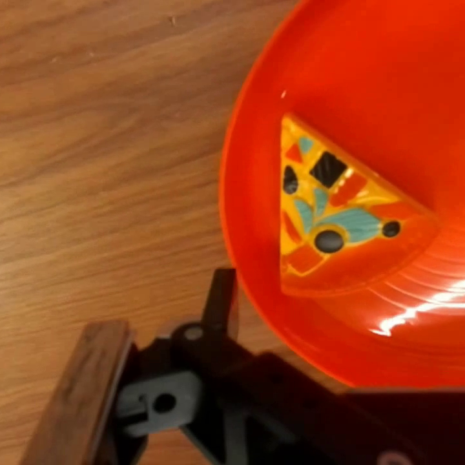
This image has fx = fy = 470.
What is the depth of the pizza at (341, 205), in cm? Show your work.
True size ≈ 5.6 cm
Edge pixels: (279, 205), (422, 205)
Size in pixels = 422 − 279 = 143 px
Depth = focal length × true size ÷ size in pixels = 470 × 5.6 ÷ 143 = 18.4 cm
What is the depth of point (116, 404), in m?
0.096
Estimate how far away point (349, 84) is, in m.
0.173
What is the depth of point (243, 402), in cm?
8.8
